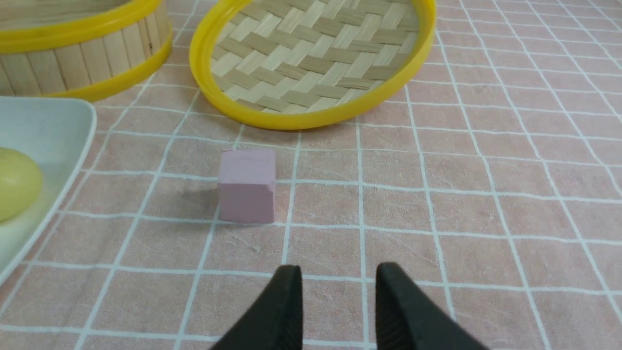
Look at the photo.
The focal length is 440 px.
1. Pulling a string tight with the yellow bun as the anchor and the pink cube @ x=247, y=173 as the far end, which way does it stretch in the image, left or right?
right
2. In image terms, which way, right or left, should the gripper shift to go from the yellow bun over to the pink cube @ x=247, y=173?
right
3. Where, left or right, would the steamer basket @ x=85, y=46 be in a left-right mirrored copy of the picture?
right
